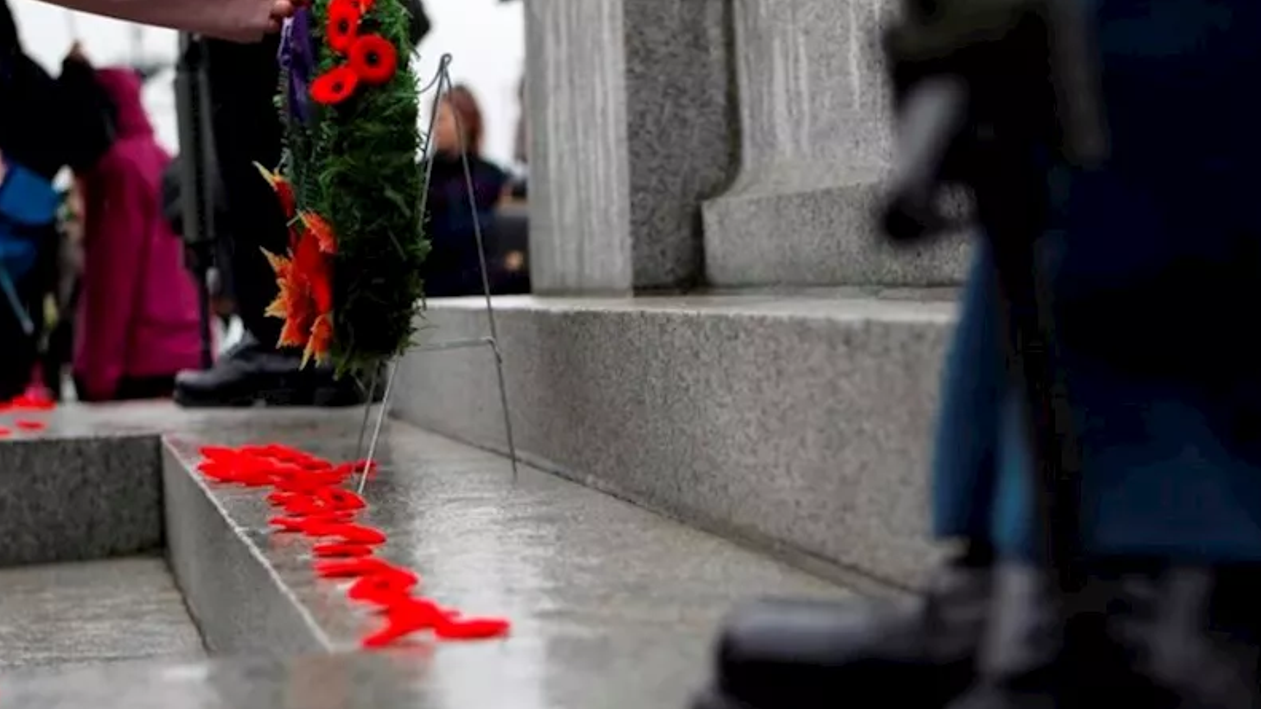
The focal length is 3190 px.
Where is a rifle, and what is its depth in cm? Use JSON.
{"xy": [196, 176], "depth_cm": 468.7}
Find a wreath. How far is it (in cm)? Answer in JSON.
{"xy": [351, 176], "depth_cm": 307.7}
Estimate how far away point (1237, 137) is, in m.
1.921
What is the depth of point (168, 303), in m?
5.306
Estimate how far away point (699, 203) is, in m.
3.633
